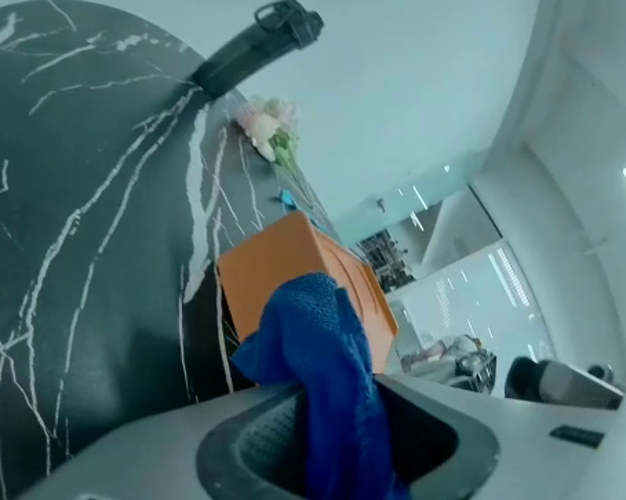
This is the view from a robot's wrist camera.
[request] Which one is deeper in the image, the spot at (281,368) or the spot at (450,161)?
[reply] spot at (450,161)
[request] Is the spot at (492,289) less than 4 m out from the lens? (Y/N)
[reply] Y
[request] Please compute the straight-line distance between the spot at (472,232) and the deep blue cloth @ (320,368). Give it in meters.
[reply] 3.30
[request] The spot at (389,175) from the spot at (492,289), distance? Give it in meters.
[reply] 1.98
